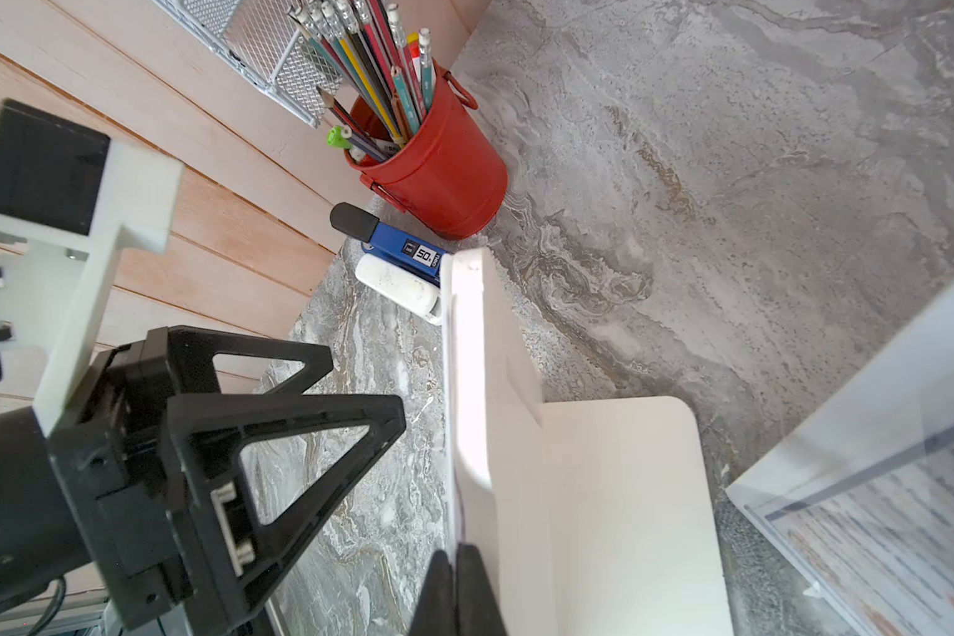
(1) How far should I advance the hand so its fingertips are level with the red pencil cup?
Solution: ~0.284 meters
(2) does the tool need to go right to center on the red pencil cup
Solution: no
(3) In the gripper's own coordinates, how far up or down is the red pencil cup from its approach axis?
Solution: 0.043 meters up
